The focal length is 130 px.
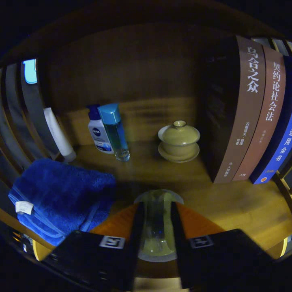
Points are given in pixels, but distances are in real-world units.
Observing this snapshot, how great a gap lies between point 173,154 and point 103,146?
164mm

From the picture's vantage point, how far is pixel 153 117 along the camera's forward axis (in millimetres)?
307

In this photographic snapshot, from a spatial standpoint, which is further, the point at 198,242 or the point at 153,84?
the point at 153,84

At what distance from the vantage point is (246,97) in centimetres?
10.7

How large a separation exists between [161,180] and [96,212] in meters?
0.130

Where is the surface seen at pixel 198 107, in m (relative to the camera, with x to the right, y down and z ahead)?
(0.119, -0.103, 0.279)

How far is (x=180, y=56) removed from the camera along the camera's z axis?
0.206m

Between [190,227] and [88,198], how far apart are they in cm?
14.1

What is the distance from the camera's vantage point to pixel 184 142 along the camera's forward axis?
8.87 inches

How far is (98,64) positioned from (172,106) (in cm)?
20.6

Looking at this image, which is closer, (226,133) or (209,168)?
(226,133)

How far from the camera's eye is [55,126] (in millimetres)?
248

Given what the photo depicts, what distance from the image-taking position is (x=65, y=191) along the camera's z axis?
15.8 centimetres

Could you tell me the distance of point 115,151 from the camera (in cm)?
27.7

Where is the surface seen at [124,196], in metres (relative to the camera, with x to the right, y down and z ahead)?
(-0.040, 0.099, 0.213)

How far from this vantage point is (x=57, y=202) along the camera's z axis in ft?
0.450
